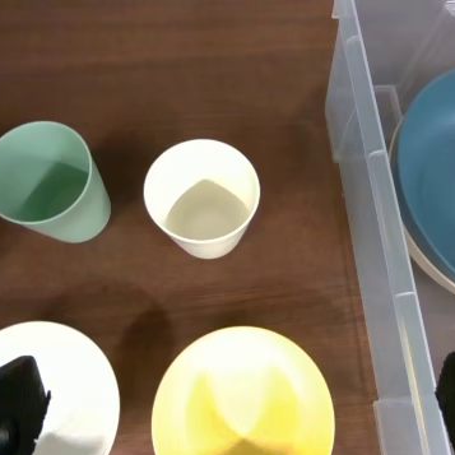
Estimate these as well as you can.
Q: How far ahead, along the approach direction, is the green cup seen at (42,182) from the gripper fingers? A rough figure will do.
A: 0.25 metres.
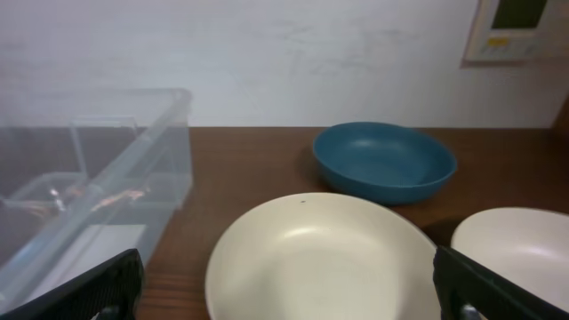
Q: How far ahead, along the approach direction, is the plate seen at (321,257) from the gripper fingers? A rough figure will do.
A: 0.17 metres.
